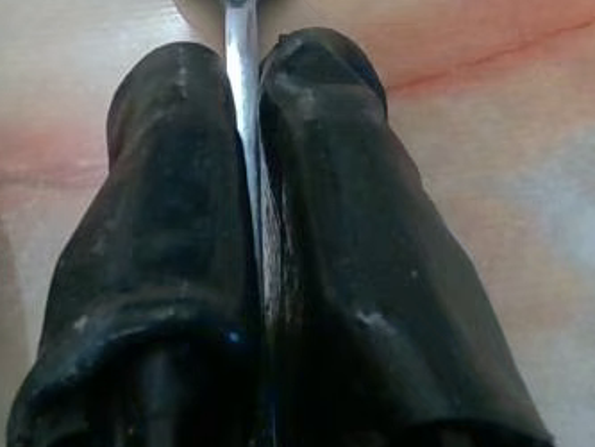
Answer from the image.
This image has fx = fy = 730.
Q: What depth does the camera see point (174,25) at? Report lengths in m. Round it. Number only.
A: 0.11
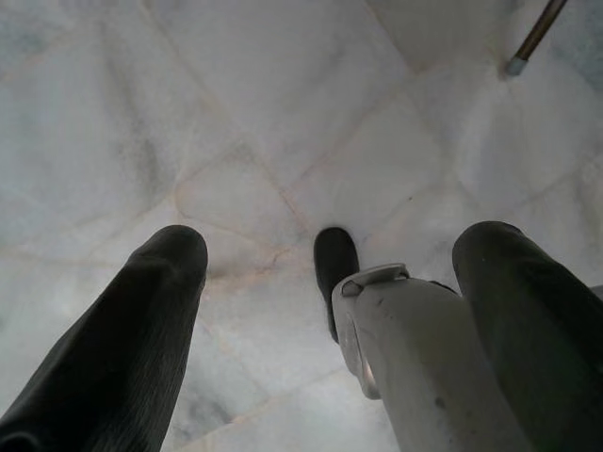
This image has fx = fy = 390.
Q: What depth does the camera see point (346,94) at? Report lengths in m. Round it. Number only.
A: 0.60
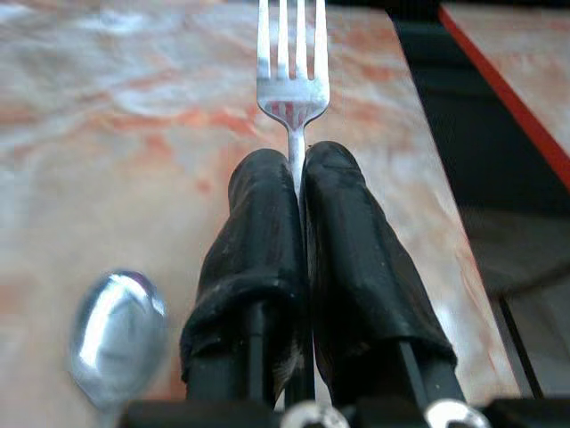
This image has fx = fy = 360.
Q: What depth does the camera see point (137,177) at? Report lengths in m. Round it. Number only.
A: 0.26
